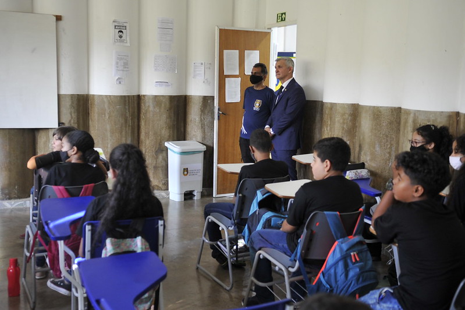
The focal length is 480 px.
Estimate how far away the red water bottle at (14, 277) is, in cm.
329.5
